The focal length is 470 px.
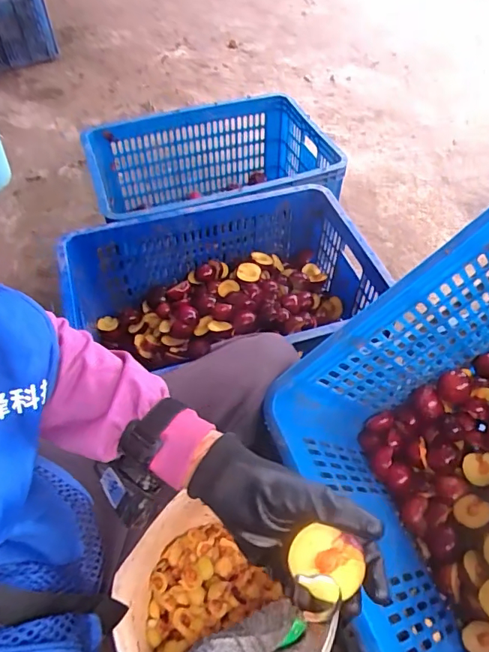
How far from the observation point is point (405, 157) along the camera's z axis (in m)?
1.547

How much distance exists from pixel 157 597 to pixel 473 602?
1.372ft

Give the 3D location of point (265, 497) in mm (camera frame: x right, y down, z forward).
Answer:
(16, 129, 354)

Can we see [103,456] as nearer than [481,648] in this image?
Yes

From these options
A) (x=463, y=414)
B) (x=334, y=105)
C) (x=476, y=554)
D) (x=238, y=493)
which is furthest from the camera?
(x=334, y=105)

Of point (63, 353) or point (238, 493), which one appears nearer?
point (238, 493)

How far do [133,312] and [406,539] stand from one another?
0.689 m

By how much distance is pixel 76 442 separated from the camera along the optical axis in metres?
0.391

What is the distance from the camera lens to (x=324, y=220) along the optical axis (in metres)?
0.982

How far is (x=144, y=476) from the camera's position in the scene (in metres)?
0.402

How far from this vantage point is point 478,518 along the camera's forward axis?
60.3 centimetres

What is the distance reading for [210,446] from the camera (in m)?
0.390

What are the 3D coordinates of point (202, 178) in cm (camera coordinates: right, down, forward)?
(-11.7, -41.6, 132.3)

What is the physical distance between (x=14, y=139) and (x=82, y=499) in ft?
5.134

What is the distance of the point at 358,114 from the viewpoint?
5.879ft

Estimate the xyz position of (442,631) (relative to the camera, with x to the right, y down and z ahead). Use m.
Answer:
(0.224, 0.346, 0.531)

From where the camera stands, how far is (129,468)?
404mm

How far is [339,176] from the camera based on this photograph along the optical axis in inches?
40.01

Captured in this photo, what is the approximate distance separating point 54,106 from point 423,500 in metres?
1.898

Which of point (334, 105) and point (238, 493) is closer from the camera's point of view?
point (238, 493)

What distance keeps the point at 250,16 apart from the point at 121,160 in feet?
5.704

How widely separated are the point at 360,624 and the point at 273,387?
253 mm

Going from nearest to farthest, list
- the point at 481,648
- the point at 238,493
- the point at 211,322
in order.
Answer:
the point at 238,493
the point at 481,648
the point at 211,322
